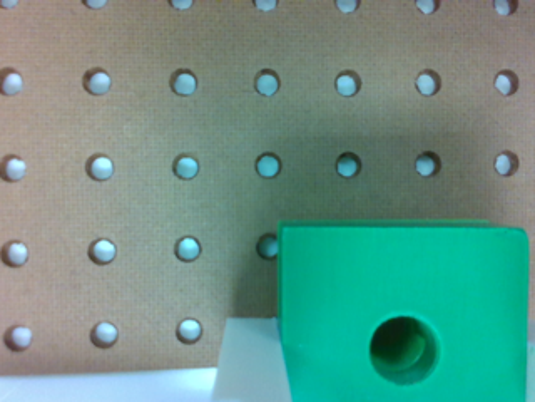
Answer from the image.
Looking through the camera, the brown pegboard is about 5.9 inches away.
